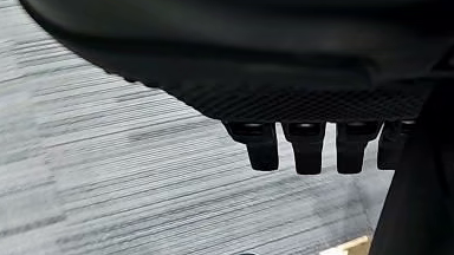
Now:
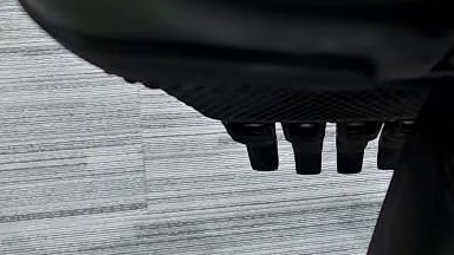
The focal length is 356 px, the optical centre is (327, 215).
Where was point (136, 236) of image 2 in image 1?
[61, 250]
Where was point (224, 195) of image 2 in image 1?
[147, 192]
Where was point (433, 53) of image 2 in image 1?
on the gripper
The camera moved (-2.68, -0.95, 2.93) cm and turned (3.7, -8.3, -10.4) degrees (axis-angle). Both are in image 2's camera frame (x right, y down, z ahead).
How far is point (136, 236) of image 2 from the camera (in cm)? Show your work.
Same point in image 1: (61, 250)
Lens distortion: small
Without the rotation = (61, 250) rotated by (-3.7, 8.3, 10.4) degrees = (129, 229)
Disparity in x = 129 - 136 = -7 px, too small to triangulate
Depth by eye: about 57.3 cm
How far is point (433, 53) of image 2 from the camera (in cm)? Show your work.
Same point in image 1: it moves with the camera, so can't triangulate
Depth by eye: about 5.1 cm
